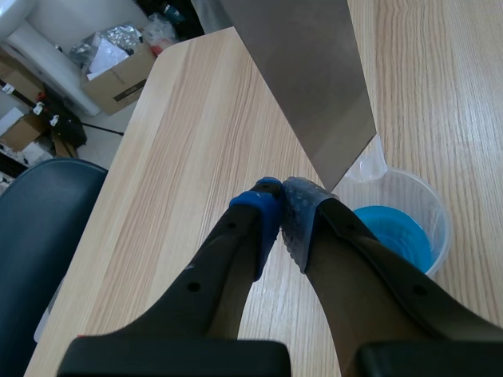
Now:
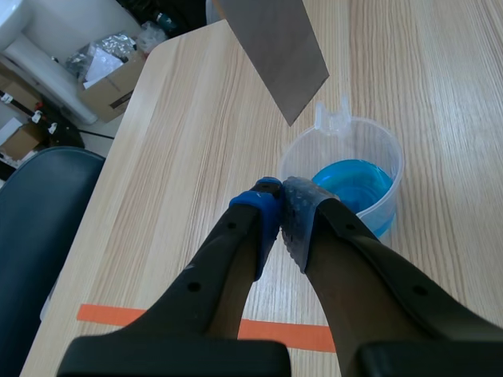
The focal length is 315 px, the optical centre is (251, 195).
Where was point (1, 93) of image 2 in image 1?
[3, 83]
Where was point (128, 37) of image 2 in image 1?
[134, 28]
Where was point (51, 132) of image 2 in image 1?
[53, 124]
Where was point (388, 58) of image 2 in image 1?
[419, 84]
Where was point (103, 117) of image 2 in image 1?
[106, 109]
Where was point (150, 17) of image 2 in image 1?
[158, 9]
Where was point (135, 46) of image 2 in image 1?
[141, 38]
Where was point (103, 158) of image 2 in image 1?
[105, 170]
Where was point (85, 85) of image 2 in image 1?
[89, 76]
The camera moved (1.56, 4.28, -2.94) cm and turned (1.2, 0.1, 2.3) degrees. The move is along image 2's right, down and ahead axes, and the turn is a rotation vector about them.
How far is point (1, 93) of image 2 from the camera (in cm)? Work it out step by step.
Match in image 1: (3, 83)
Lens distortion: small
Corrected for the turn = (3, 83) rotated by (-1.2, -0.1, -2.3) degrees = (0, 100)
Shift in y = 100 - 93 = 7 px, too small to triangulate
Depth ~ 145.7 cm
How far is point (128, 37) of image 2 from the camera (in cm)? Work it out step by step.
Match in image 1: (134, 28)
Lens distortion: small
Corrected for the turn = (134, 28) rotated by (-1.2, -0.1, -2.3) degrees = (128, 41)
Shift in y = 41 - 37 = 4 px, too small to triangulate
Depth ~ 195.5 cm
